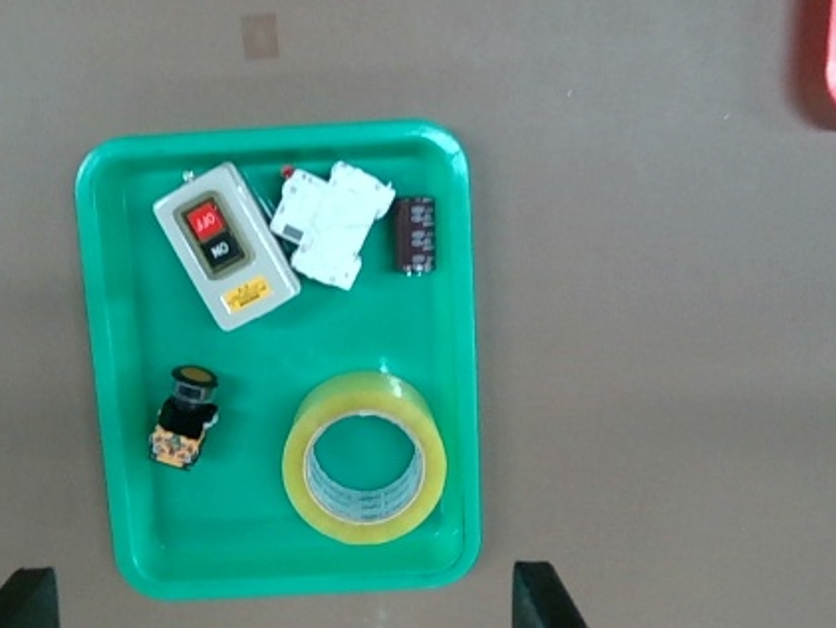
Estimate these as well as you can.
Question: If an object sitting exactly at the photo's centre swapped places with the green tray near (215, 529), which way would that object move, left or right?
A: right
B: left
Answer: B: left

Question: Would the green tray near (215, 529) fit inside a box that only just holds the tape?
A: no
B: yes
Answer: A: no

Question: Suppose a robot must pull the green tray near (215, 529), not push it, so it lines up with the image centre. Which side of the green tray near (215, 529) should the gripper hold, left or right?
A: left
B: right
Answer: B: right

